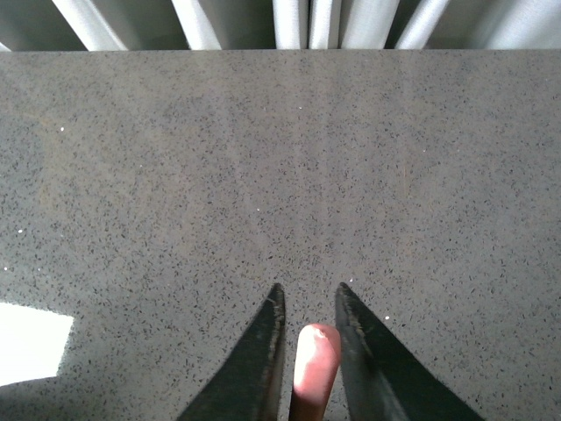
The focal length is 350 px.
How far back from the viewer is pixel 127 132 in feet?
1.141

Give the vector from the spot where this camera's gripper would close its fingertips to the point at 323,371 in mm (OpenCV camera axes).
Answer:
(0, 6, -38)

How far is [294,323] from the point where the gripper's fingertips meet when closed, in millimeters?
170

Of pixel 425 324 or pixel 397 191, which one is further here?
pixel 397 191

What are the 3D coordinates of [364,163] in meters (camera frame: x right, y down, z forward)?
(0.075, -0.045, 0.313)

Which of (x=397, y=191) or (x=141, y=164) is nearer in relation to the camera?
(x=397, y=191)

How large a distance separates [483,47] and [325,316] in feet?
1.099

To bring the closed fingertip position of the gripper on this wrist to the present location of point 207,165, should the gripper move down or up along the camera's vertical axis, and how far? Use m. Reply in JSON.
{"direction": "up", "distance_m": 0.068}

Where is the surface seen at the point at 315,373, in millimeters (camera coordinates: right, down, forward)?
(6, 29, 63)

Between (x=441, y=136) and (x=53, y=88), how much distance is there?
1.342ft

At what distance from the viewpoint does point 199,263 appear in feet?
0.935

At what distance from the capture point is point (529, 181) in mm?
294

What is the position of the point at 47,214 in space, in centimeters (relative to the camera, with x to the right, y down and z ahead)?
(-21.2, 0.0, 31.5)

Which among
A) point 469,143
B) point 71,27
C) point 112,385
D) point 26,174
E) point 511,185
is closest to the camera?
point 112,385

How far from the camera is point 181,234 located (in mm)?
297

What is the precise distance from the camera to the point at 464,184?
0.975 feet

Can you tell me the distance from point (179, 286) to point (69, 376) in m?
0.101

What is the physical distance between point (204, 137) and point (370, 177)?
0.161 metres

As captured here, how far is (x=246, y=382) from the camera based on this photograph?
0.063 m

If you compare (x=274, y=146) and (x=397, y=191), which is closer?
(x=397, y=191)

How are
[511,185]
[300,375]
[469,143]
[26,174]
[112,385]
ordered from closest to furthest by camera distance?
[300,375] → [112,385] → [511,185] → [469,143] → [26,174]

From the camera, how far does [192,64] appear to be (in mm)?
380

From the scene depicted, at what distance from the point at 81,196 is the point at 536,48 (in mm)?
472

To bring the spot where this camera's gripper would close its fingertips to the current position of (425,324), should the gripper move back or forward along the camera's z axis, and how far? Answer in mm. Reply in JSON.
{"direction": "forward", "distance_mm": 152}

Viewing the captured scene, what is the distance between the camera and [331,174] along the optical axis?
310mm

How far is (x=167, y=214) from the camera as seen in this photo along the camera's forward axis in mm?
306

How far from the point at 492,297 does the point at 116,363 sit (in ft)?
0.930
